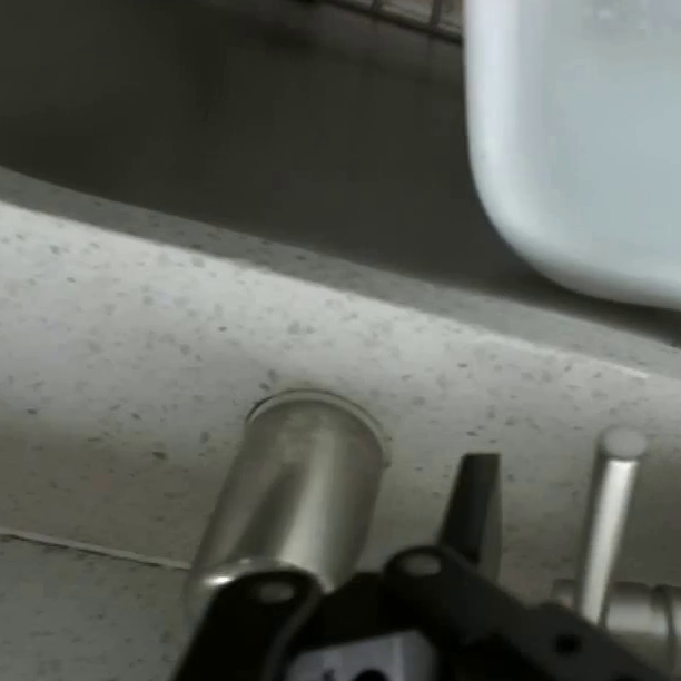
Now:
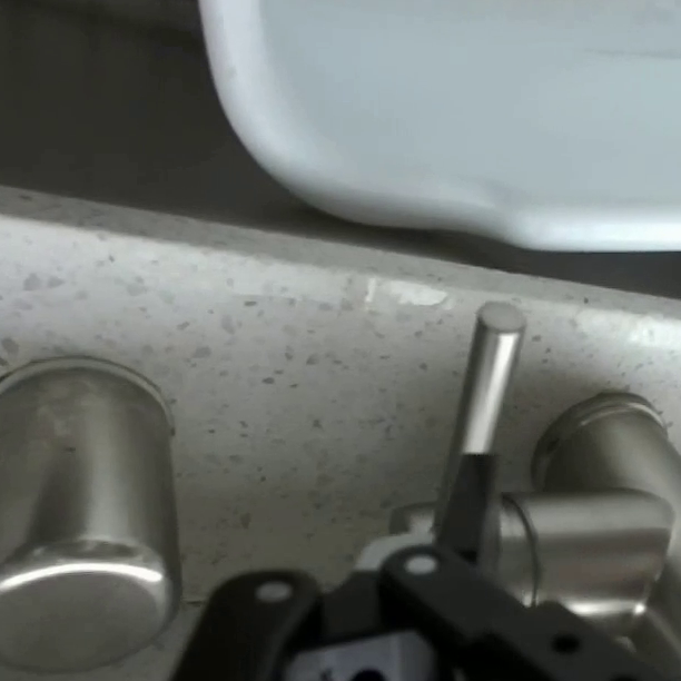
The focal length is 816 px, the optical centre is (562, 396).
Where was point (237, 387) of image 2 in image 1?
[445, 435]
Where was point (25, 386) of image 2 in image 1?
[277, 411]
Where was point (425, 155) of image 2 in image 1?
[656, 236]
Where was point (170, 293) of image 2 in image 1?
[398, 349]
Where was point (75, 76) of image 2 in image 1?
[384, 136]
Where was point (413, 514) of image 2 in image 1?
[573, 586]
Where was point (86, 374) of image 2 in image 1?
[323, 408]
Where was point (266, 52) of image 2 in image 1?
[515, 140]
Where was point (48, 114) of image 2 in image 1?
[350, 173]
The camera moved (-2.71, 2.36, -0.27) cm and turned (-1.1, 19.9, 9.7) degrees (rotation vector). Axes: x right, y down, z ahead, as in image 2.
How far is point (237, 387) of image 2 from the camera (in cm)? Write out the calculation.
In image 1: (445, 435)
Lens distortion: small
Corrected for the turn = (445, 435) rotated by (1.1, -19.9, -9.7) degrees = (137, 470)
Shift in x = 137 - 237 = -100 px
Pixels from centre = 137 - 562 = -425 px
Depth = (focal length · move right - pixels from centre · move ahead) / shift = (816 · (-2.71) - (-425) · (-0.27)) / (-100) = (-2211.36 - 114.75) / (-100) = -2326.11 / (-100) = 23.3 cm
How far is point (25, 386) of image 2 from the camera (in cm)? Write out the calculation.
In image 1: (277, 411)
Lens distortion: small
Corrected for the turn = (277, 411) rotated by (1.1, -19.9, -9.7) degrees = (-93, 482)
Shift in x = -93 - 25 = -118 px
Pixels from centre = -93 - 562 = -655 px
Depth = (focal length · move right - pixels from centre · move ahead) / shift = (816 · (-2.71) - (-655) · (-0.27)) / (-118) = (-2211.36 - 176.85) / (-118) = -2388.21 / (-118) = 20.2 cm
